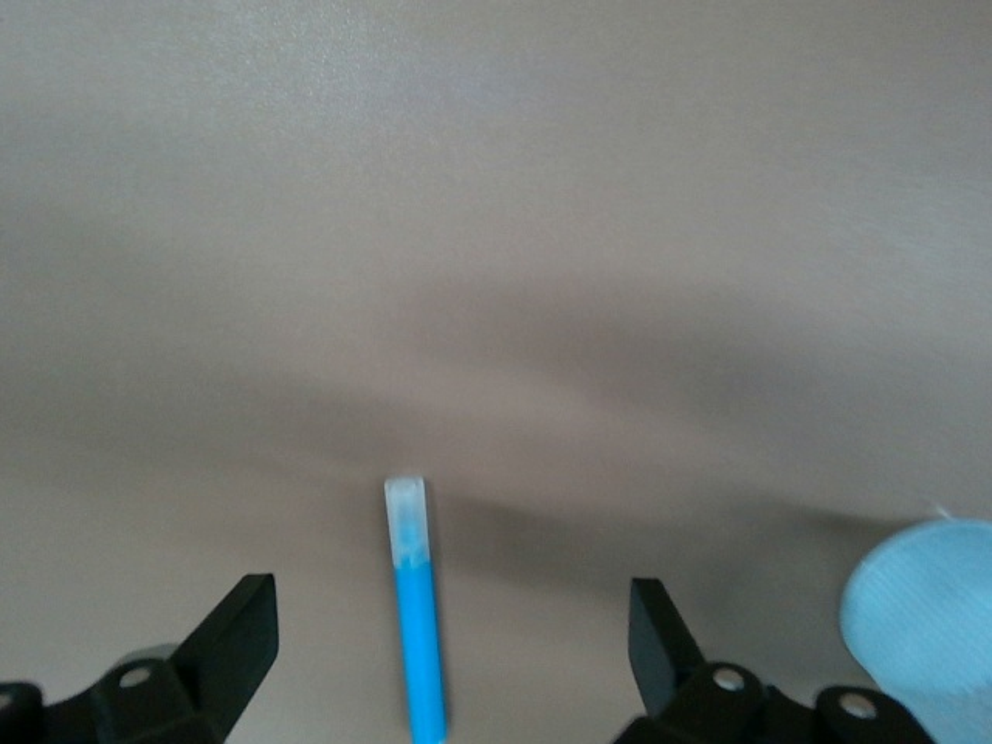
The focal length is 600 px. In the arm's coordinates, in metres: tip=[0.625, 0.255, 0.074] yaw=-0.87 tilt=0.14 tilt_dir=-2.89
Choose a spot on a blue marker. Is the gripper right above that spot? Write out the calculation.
Blue marker: at (405, 492)
Where the gripper would land: (482, 477)
Offset right in the image ≈ -0.030 m
Offset up in the image ≈ -0.005 m
Image right, in the arm's axes = (cos(yaw), sin(yaw)) = (cos(-0.87), sin(-0.87)) = (0.645, -0.764)
Image up, in the arm's axes = (-sin(yaw), cos(yaw)) = (0.764, 0.645)
Move = offset right × image right + offset up × image up = -0.030 × (0.645, -0.764) + (-0.005) × (0.764, 0.645) = (-0.023, 0.020) m
Goal = tip + move = (0.625, 0.255) + (-0.023, 0.020) = (0.602, 0.275) m
Length of the move = √((-0.023)² + 0.020²) = 0.030 m
Lined up (within 0.02 m)? 0.030 ≥ 0.02, so no
